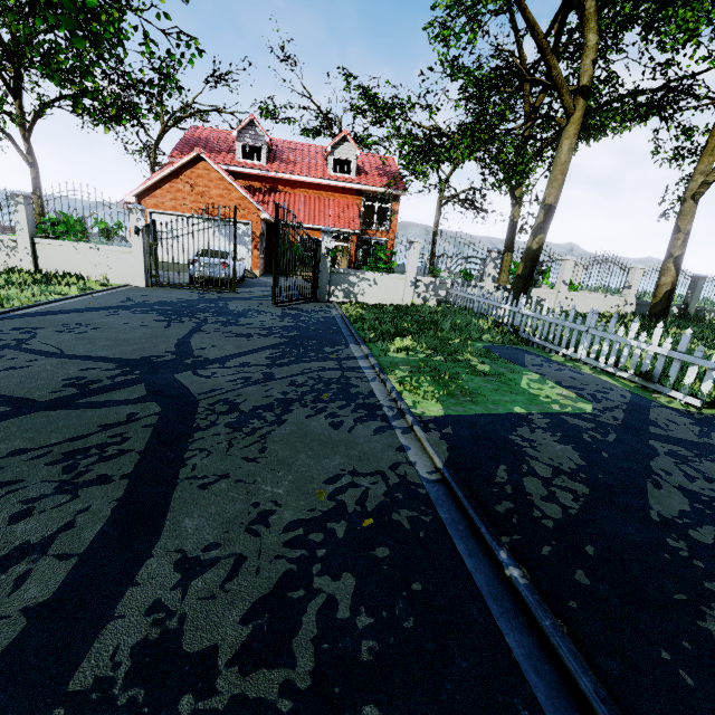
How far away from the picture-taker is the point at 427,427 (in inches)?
162

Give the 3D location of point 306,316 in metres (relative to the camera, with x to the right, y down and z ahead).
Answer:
(-1.42, -1.14, 9.98)

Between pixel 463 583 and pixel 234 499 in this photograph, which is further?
pixel 234 499

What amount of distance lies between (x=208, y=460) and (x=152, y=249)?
1968 cm

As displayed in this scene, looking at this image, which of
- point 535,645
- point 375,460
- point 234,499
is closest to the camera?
point 535,645

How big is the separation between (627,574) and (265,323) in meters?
7.73

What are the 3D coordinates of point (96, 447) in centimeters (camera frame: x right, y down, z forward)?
(-223, 77, 305)

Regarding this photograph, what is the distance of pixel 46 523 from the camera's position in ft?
7.34

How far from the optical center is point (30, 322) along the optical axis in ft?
21.6

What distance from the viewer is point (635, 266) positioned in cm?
1512

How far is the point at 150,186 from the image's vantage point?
1794 cm

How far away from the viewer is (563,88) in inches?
461

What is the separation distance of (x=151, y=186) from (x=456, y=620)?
71.7 feet

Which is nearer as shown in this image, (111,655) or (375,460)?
(111,655)

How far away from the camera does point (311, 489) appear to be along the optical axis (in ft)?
9.27

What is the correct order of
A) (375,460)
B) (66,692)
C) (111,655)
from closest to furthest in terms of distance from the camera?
1. (66,692)
2. (111,655)
3. (375,460)

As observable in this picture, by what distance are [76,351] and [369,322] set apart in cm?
649

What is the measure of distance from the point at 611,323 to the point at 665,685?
6.48 meters

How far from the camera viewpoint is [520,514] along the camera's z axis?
279cm

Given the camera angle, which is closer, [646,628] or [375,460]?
[646,628]

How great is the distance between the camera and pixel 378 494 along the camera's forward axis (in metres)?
2.87

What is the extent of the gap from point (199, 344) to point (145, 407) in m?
2.61

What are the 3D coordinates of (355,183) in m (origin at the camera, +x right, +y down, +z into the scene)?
(-0.12, -12.19, 25.09)
